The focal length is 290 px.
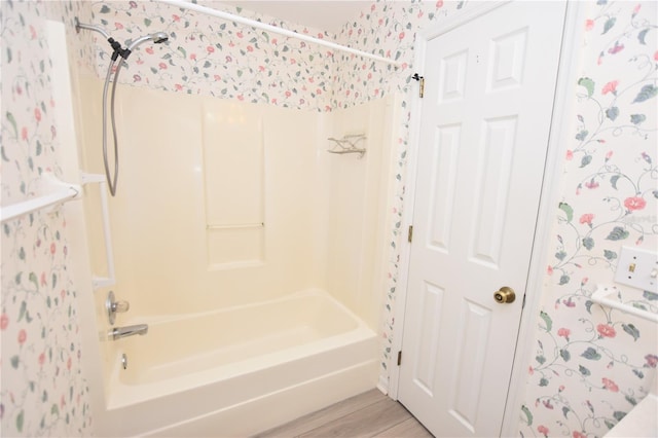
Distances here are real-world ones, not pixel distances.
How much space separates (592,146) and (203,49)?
87.0 inches

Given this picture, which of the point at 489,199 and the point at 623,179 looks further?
the point at 489,199

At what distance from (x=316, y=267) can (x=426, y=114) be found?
1.58 m

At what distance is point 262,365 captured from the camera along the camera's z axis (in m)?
1.56

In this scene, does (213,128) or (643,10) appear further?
(213,128)

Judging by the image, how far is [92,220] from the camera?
1.31 m

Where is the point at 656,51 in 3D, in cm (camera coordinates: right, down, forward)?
(94, -48, 83)

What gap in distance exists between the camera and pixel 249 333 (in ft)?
7.54

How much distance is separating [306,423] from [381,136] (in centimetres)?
179

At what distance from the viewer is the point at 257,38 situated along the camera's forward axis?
2.11m

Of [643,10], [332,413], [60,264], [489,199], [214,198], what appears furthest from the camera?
[214,198]

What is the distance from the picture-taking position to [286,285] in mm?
2496

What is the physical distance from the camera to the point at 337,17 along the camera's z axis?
6.93 feet

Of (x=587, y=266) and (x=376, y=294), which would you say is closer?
(x=587, y=266)

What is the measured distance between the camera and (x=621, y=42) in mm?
886

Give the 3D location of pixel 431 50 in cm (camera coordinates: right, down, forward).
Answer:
(53, -88, 150)

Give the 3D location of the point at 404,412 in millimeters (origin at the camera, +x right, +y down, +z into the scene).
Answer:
(464, 1191, 1767)

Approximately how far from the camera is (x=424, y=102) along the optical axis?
1560mm

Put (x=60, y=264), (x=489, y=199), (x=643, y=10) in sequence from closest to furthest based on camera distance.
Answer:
1. (x=643, y=10)
2. (x=60, y=264)
3. (x=489, y=199)

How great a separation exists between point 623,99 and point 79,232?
6.39 feet

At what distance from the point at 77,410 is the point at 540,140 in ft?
6.75

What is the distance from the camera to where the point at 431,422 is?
1621 mm

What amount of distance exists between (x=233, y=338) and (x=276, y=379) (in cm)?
79
